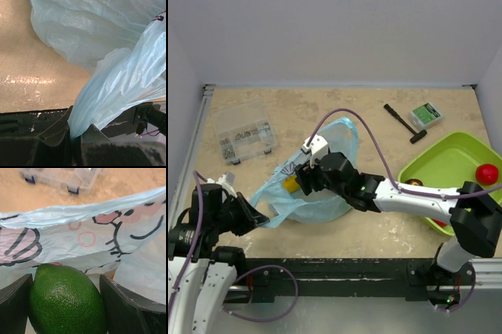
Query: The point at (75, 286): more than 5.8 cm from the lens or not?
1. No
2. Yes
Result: 2. Yes
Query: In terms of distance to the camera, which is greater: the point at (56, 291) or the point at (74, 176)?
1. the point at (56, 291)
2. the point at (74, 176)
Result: 2. the point at (74, 176)
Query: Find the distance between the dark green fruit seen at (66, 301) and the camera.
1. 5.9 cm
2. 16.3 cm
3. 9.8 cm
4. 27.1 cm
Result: 3. 9.8 cm
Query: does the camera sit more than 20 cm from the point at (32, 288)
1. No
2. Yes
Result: 1. No
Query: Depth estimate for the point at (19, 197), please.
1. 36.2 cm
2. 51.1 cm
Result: 1. 36.2 cm
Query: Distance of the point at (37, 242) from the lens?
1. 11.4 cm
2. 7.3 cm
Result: 1. 11.4 cm
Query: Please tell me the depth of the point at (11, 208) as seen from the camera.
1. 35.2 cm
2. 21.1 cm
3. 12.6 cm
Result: 1. 35.2 cm
